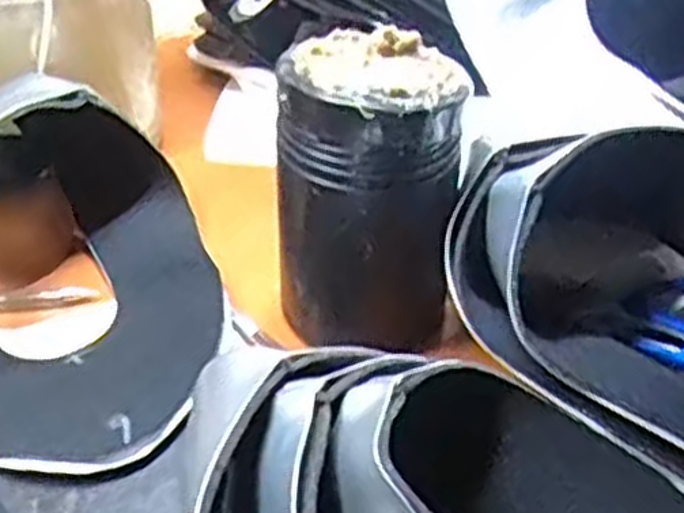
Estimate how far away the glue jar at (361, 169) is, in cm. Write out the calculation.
Opposite edges: (377, 28), (377, 348)
Actual size ≈ 17.1 cm
Size in the image = 348 - 28 = 320 px
Focal length ≈ 970 px
Depth = focal length × actual size / size in the image = 970 × 17.1 / 320 = 51.8 cm
